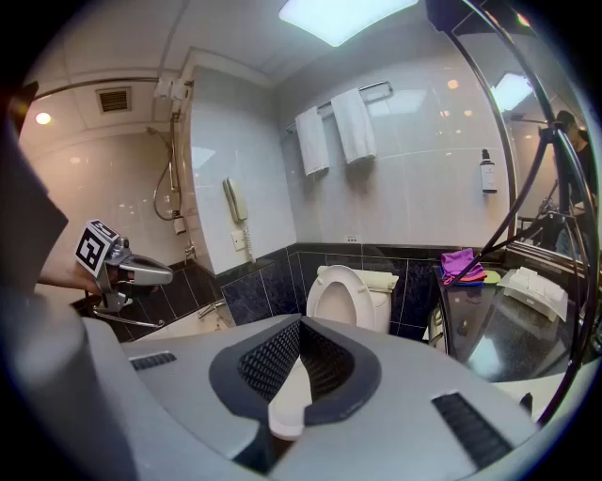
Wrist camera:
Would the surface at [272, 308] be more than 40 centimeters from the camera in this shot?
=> yes
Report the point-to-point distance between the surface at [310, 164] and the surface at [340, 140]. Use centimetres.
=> 20.4 centimeters
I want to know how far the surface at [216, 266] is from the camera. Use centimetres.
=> 59.5 centimeters
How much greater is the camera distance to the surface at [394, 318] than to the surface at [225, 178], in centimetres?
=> 9.8 centimeters
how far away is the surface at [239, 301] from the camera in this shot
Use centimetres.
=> 68.0 centimeters
